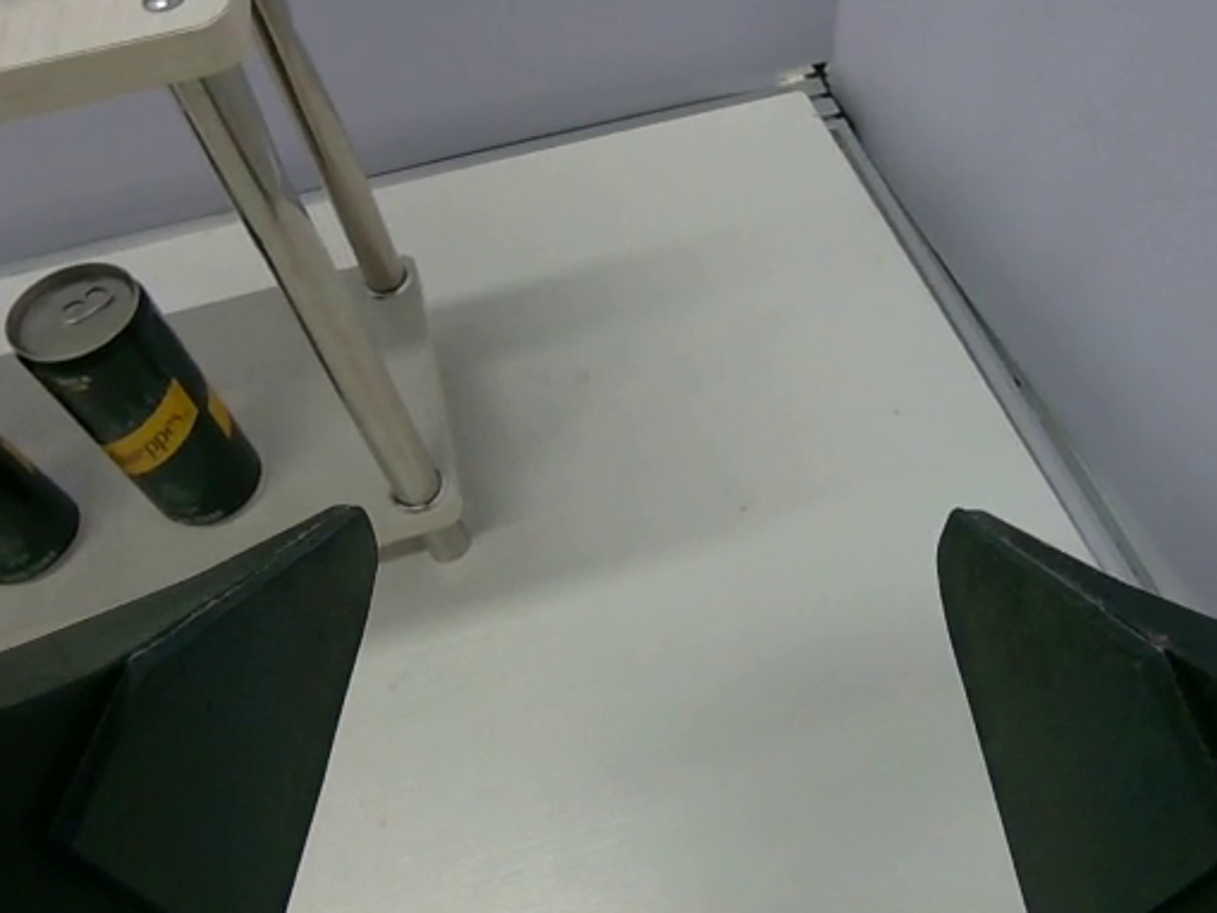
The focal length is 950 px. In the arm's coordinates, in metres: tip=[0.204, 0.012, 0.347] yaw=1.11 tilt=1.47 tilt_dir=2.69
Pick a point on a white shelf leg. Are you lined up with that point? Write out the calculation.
White shelf leg: pixel (221, 106)
Spot straight below the gripper: (705, 879)
Error right in the picture ≈ -0.138 m
Error up in the picture ≈ 0.170 m
Picture right, in the arm's axes = (cos(yaw), sin(yaw)) = (cos(1.11), sin(1.11)) = (0.445, 0.896)
Picture up, in the arm's axes = (-sin(yaw), cos(yaw)) = (-0.896, 0.445)
Move = error right × picture right + error up × picture up = -0.138 × (0.445, 0.896) + 0.170 × (-0.896, 0.445) = (-0.214, -0.048) m
Target = tip + move = (0.204, 0.012) + (-0.214, -0.048) = (-0.010, -0.036) m
Distance to move = √((-0.214)² + (-0.048)²) = 0.219 m
Lined up (within 0.02 m)? 0.219 ≥ 0.02, so no
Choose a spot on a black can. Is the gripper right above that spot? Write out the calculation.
Black can: pixel (89, 328)
Spot straight below the gripper: (705, 879)
Error right in the picture ≈ -0.244 m
Error up in the picture ≈ 0.175 m
Picture right, in the arm's axes = (cos(yaw), sin(yaw)) = (cos(1.11), sin(1.11)) = (0.445, 0.896)
Picture up, in the arm's axes = (-sin(yaw), cos(yaw)) = (-0.896, 0.445)
Move = error right × picture right + error up × picture up = -0.244 × (0.445, 0.896) + 0.175 × (-0.896, 0.445) = (-0.265, -0.141) m
Target = tip + move = (0.204, 0.012) + (-0.265, -0.141) = (-0.061, -0.129) m
Distance to move = √((-0.265)² + (-0.141)²) = 0.300 m
Lined up (within 0.02 m)? 0.300 ≥ 0.02, so no
